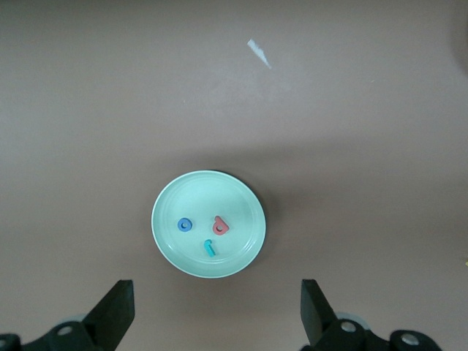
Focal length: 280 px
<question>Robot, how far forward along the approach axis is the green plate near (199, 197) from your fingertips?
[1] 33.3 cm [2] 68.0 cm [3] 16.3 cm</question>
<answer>1</answer>
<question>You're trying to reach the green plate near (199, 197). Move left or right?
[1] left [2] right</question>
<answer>1</answer>
